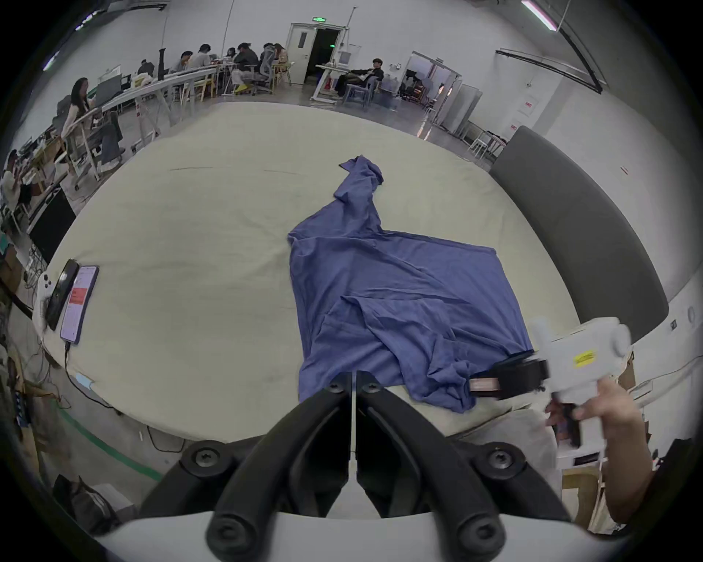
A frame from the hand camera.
Between pixel <510, 161> and pixel <485, 137>, the one that comes first in depth is pixel <510, 161>.
Along the camera's viewing axis, pixel <339, 205> is 45.4 centimeters out.
Pixel <250, 293> sits 29.4 centimeters from the camera.
Taking depth into account, pixel <339, 205> and pixel <510, 161> are 145.9 centimeters apart.
From the camera, pixel <442, 116> is more distant than pixel <446, 282> by 457.1 centimeters.
Looking through the camera, pixel <397, 117> is about 391.1 centimeters away.
The Euclidean distance from pixel <485, 137> to pixel <397, 117> measures 311.2 centimeters.
